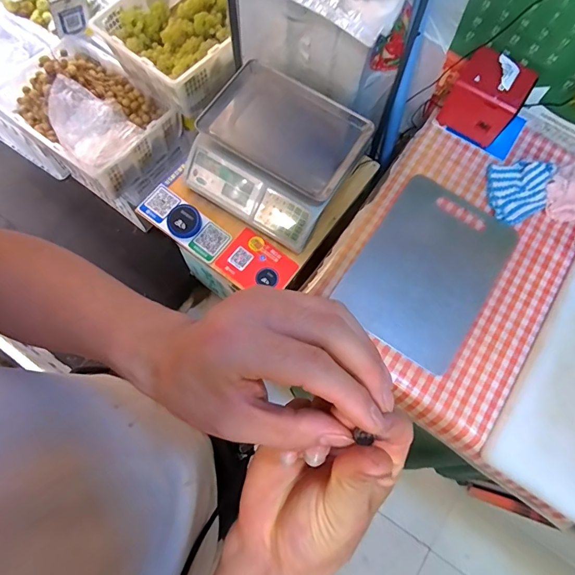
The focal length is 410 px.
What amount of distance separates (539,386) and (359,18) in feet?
2.305

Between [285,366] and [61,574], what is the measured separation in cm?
19.2

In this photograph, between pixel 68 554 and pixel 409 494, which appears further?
pixel 409 494

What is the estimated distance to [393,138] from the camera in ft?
3.593

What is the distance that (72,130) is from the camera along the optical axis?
1.179 metres

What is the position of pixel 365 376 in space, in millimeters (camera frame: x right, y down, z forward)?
(39, 44, 203)

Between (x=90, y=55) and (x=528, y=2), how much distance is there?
1357 millimetres

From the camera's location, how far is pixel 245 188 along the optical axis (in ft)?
3.090

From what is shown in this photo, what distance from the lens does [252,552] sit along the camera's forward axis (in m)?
0.245

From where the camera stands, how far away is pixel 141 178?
1.394 m

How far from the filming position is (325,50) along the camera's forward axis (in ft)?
2.997

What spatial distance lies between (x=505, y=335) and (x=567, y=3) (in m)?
0.576

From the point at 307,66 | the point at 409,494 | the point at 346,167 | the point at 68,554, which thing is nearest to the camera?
the point at 68,554

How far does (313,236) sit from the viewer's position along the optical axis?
3.201ft

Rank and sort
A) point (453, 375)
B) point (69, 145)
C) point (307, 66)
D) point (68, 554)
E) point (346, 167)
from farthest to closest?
point (69, 145) > point (307, 66) > point (346, 167) > point (453, 375) > point (68, 554)

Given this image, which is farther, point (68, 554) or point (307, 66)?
point (307, 66)

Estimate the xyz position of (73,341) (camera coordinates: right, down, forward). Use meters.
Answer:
(-0.144, 0.037, 0.274)

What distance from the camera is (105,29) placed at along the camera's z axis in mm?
1242

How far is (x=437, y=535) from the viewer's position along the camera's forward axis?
1.382 meters

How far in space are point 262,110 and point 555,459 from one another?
3.022 feet

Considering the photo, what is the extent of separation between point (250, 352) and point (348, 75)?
35.88 inches

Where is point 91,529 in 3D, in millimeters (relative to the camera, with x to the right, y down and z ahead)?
(-131, 163, 274)

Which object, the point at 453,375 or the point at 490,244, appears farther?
the point at 490,244
